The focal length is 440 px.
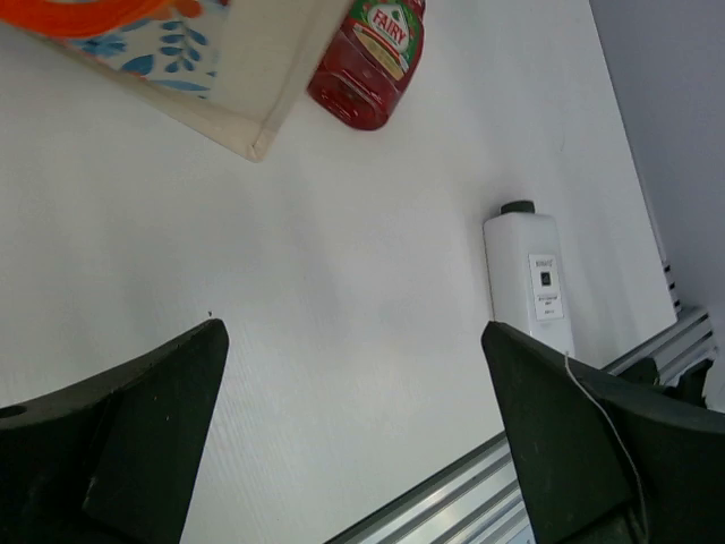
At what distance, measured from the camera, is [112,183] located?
0.31 metres

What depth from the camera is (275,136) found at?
376 millimetres

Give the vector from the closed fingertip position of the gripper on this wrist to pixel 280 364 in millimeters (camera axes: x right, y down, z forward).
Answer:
(-65, 51, 202)

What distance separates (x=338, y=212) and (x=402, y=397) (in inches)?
7.03

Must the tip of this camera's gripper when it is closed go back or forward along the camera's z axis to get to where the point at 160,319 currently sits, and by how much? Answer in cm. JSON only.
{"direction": "forward", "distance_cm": 16.3}

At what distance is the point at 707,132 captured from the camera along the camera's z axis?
0.68 m

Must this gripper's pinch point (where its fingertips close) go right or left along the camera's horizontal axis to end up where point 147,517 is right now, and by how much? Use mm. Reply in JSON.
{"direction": "left", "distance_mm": 46}

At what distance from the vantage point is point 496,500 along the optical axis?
0.45 m

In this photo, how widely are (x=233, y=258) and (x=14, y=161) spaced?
152 millimetres

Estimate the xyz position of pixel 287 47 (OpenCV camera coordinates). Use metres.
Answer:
(-0.047, -0.138, 0.265)

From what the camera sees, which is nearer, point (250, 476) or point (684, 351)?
point (250, 476)

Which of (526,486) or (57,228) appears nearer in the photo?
(526,486)

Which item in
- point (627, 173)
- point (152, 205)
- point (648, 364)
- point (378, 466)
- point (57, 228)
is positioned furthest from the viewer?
point (627, 173)

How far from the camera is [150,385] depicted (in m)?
0.10

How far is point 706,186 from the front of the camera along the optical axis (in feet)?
2.27

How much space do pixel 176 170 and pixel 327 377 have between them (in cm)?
20.3

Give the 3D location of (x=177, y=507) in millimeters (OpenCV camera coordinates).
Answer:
(-48, 59, 111)

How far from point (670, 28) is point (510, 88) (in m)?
0.35

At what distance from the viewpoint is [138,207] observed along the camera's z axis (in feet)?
1.03

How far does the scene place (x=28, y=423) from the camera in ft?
0.22

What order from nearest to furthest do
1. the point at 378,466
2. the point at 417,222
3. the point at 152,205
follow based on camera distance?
the point at 152,205 < the point at 378,466 < the point at 417,222

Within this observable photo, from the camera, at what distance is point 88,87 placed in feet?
1.01

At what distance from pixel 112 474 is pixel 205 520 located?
0.27 meters

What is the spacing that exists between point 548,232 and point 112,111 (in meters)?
0.42

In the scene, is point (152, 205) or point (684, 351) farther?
point (684, 351)

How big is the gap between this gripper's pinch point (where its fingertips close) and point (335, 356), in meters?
0.23

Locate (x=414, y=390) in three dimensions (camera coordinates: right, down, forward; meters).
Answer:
(0.047, 0.107, 0.413)
